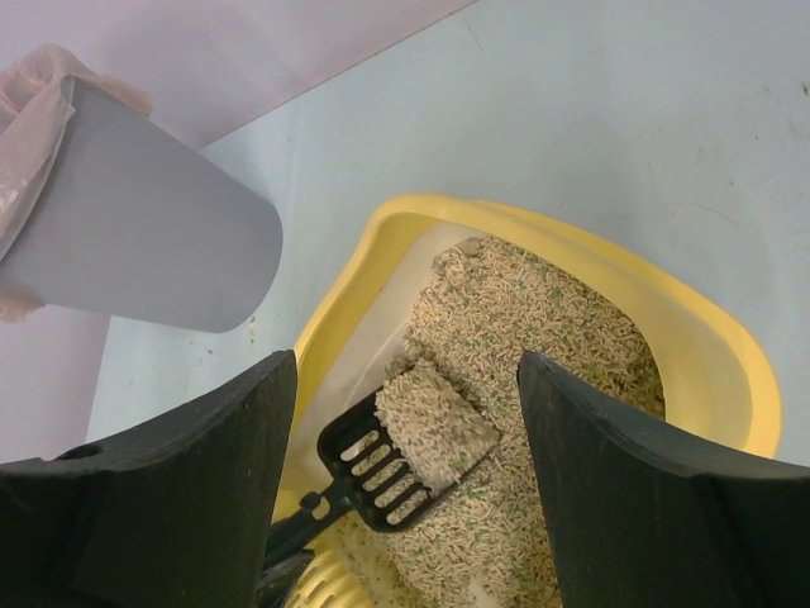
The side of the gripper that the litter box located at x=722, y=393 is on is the right.
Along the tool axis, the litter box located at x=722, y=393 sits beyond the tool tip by 3.4 cm.
